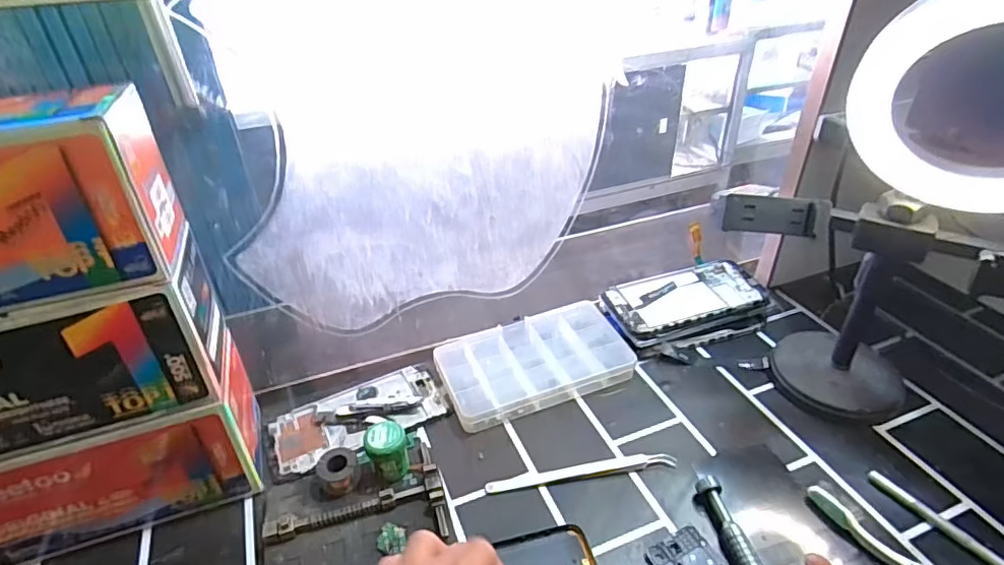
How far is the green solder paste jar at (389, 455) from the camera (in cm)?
43.3
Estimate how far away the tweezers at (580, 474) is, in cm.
44.7
